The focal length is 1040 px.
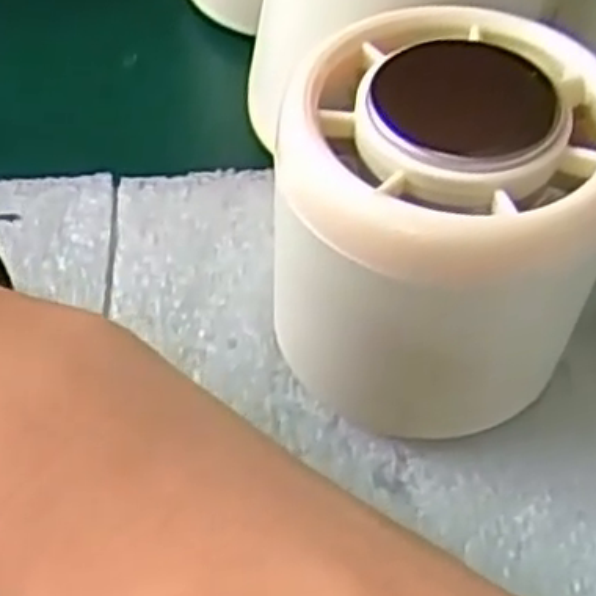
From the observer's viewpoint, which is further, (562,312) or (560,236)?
(562,312)

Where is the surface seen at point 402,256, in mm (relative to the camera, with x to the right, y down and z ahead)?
(15, -6, 152)

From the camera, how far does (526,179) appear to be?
157 millimetres

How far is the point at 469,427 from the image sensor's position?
0.19 metres

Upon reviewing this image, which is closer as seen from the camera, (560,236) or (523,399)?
(560,236)

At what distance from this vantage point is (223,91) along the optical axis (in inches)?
10.55

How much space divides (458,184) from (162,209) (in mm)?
87

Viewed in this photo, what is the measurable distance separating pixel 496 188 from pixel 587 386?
0.06 metres

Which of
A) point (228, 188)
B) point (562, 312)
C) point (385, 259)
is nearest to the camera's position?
point (385, 259)

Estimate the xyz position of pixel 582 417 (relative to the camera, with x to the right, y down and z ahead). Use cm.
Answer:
(5.3, 2.2, 19.6)

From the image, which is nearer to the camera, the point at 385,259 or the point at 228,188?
the point at 385,259

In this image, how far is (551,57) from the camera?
6.92 inches

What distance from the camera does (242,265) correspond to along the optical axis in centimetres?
21.3

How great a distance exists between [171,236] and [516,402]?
0.08 meters

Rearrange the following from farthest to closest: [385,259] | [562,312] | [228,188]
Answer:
[228,188] → [562,312] → [385,259]

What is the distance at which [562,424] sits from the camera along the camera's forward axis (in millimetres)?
195

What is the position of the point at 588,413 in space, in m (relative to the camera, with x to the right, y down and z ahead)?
(0.054, 0.022, 0.197)

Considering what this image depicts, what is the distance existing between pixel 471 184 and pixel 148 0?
15.8 centimetres

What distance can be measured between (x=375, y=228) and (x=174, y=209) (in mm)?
82

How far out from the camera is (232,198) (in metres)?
0.23

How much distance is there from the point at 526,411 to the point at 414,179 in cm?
5.9

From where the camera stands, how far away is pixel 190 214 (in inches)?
8.75

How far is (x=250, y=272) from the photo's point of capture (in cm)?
21.2
